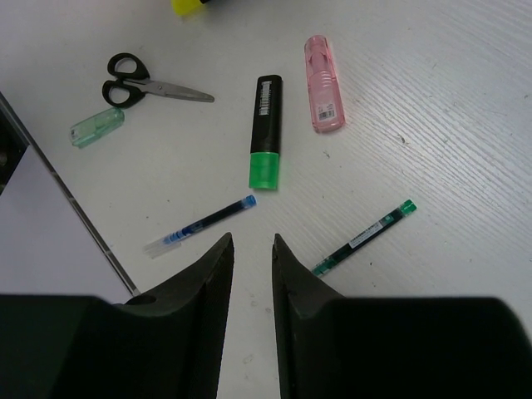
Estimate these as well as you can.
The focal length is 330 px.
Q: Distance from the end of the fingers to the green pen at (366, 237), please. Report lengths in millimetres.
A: 140
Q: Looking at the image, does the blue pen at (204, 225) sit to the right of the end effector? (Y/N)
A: N.
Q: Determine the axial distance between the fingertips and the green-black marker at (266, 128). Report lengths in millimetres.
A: 157
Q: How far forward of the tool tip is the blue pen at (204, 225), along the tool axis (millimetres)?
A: 108
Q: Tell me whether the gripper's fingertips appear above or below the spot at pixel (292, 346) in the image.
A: Above.
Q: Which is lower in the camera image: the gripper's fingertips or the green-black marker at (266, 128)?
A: The gripper's fingertips.
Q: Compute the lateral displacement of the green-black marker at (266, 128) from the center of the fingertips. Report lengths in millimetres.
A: right by 5
